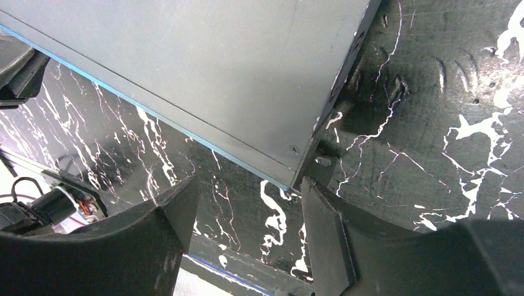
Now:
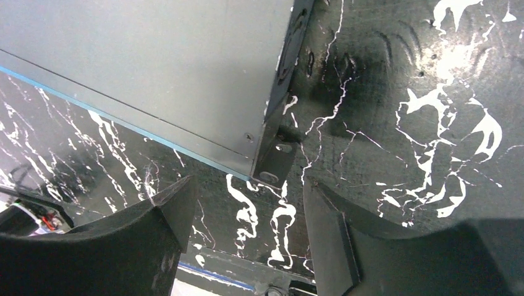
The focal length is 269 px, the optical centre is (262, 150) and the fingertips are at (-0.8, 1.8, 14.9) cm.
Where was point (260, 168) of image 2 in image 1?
[300, 179]
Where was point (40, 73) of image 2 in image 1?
[103, 72]
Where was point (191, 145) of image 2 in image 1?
[233, 150]
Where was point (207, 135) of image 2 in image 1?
[251, 142]
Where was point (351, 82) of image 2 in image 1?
[400, 103]
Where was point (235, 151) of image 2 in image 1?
[278, 161]
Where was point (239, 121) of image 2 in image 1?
[286, 133]
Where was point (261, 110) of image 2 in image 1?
[310, 125]
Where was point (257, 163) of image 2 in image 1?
[299, 174]
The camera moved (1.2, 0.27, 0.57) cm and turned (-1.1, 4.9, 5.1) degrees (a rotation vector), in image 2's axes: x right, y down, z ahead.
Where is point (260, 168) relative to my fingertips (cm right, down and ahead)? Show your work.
Match in image 1: (300, 179)
Lens distortion: small
With the camera's turn undone = (300, 179) rotated by (1.1, -4.9, -5.1) degrees = (279, 171)
Disparity in x = 279 - 260 = 19 px
Pixels from centre = 279 - 262 = 17 px
Depth = (focal length × move right - pixels from centre × move ahead) / disparity = (269 × 1.2 - 17 × 0.57) / 19 = (322.8 - 9.69) / 19 = 313.11 / 19 = 16.5 cm
Right of the camera = (x - centre x) × depth / focal length = (260 - 262) × 16.5 / 269 = -0.1 cm
Down from the camera = (y - centre y) × depth / focal length = (168 - 150) × 16.5 / 269 = 1.1 cm
Offset = (right, down, depth) - fingertips = (-0.1, 1.1, 16.5) - (-0.8, 1.8, 14.9) = (0.7, -0.7, 1.6) cm
Would the fingertips close on that exact spot? no
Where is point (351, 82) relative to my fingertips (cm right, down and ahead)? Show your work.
Match in image 1: (400, 103)
Lens distortion: small
With the camera's turn undone = (400, 103) rotated by (1.1, -4.9, -5.1) degrees = (368, 89)
Disparity in x = 368 - 351 = 17 px
Pixels from centre = 368 - 262 = 106 px
Depth = (focal length × move right - pixels from centre × move ahead) / disparity = (269 × 1.2 - 106 × 0.57) / 17 = (322.8 - 60.42) / 17 = 262.38 / 17 = 15.4 cm
Right of the camera = (x - centre x) × depth / focal length = (351 - 262) × 15.4 / 269 = 5.1 cm
Down from the camera = (y - centre y) × depth / focal length = (82 - 150) × 15.4 / 269 = -3.9 cm
Offset = (right, down, depth) - fingertips = (5.1, -3.9, 15.4) - (-0.8, 1.8, 14.9) = (5.9, -5.7, 0.5) cm
Would the fingertips close on that exact spot? no
